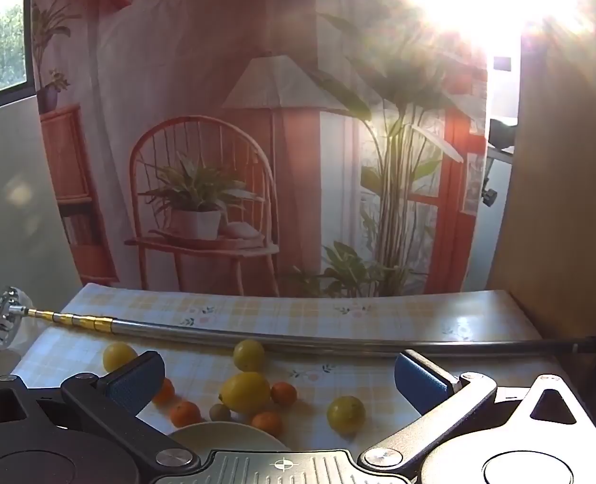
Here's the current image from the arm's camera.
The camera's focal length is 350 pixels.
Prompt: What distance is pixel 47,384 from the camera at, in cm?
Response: 43.7cm.

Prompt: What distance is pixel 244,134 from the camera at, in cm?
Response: 80.8cm.

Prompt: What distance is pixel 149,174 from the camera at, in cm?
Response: 88.9cm.

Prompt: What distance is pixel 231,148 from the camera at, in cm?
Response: 83.0cm.

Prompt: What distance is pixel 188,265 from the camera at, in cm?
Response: 100.0cm.

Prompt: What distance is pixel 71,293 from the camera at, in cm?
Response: 128.0cm.

